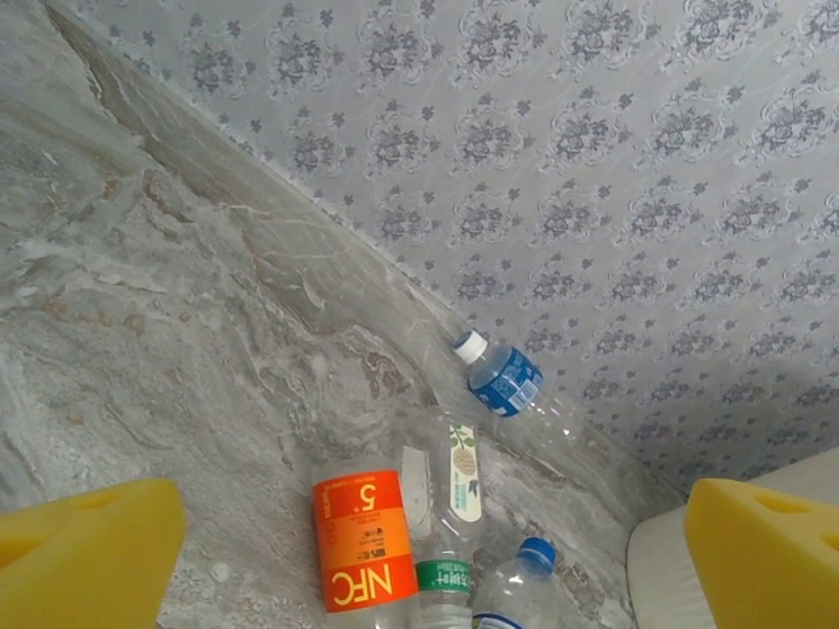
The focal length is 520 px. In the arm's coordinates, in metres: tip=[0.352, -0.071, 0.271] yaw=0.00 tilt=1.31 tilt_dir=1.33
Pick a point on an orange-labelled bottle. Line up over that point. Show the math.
Orange-labelled bottle: at (363, 540)
Going straight down, the gripper lands: below the picture
Offset right in the picture ≈ 0.119 m
Offset up in the picture ≈ 0.077 m
Picture right, in the arm's axes = (cos(yaw), sin(yaw)) = (cos(0.00), sin(0.00)) = (1.000, 0.000)
Picture up, in the arm's axes = (-sin(yaw), cos(yaw)) = (0.000, 1.000)
Move = offset right · picture right + offset up · picture up = 0.119 · (1.000, 0.000) + 0.077 · (0.000, 1.000) = (0.119, 0.077) m
Goal = tip + move = (0.352, -0.071) + (0.119, 0.077) = (0.471, 0.006) m
Distance to move = √(0.119² + 0.077²) = 0.142 m
Lined up before the move (within 0.02 m)? 0.142 ≥ 0.02, so no
